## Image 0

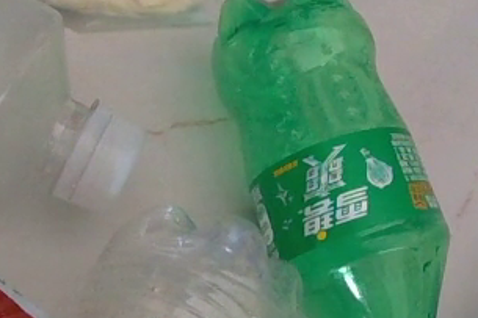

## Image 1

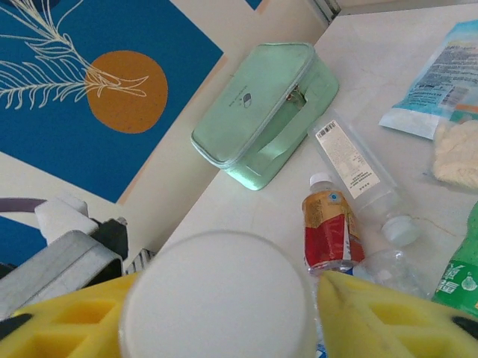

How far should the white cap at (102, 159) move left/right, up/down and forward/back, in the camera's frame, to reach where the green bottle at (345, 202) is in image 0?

Right by 7.0cm, then down by 1.3cm, then forward by 1.4cm.

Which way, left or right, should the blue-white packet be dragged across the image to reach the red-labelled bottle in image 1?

Left.

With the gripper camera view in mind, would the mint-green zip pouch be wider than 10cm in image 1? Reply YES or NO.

YES.

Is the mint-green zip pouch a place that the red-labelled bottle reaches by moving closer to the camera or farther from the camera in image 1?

Farther.

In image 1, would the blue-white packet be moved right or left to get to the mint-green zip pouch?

Left.

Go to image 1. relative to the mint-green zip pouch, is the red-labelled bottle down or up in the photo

Down.

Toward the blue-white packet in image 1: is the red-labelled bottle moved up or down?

Up.

